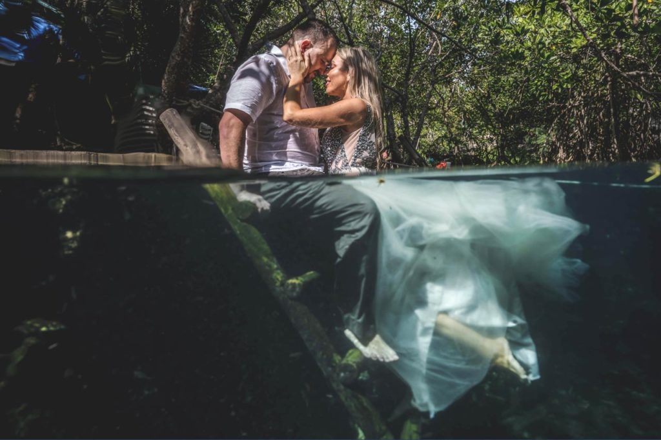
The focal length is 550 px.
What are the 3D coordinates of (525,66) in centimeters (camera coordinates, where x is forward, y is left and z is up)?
(732, -259, 205)

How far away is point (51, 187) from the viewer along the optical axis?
172 cm

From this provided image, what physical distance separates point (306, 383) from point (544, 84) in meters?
6.97

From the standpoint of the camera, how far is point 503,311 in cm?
199

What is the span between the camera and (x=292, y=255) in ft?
5.86

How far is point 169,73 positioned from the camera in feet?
17.3

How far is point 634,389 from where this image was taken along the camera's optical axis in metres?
2.17

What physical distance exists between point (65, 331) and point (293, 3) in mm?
9392

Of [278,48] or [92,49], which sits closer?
[278,48]

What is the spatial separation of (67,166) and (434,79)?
8.24 m

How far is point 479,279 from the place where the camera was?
199 cm

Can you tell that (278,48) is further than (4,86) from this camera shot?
No

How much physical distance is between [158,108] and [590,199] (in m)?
4.22

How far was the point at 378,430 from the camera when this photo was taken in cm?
179

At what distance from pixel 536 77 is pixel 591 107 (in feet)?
2.73

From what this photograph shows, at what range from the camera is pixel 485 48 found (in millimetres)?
8016

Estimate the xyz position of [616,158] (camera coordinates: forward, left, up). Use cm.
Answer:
(675, -351, 76)

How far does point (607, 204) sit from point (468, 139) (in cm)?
751

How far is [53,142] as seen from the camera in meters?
6.44

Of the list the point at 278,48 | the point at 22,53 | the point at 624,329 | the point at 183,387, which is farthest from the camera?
the point at 22,53

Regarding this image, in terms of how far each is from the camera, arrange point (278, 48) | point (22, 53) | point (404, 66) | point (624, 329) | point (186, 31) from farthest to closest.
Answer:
point (404, 66)
point (22, 53)
point (186, 31)
point (278, 48)
point (624, 329)

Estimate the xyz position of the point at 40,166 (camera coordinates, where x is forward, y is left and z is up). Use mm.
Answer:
(1727, 908, 167)

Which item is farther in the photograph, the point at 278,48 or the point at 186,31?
the point at 186,31
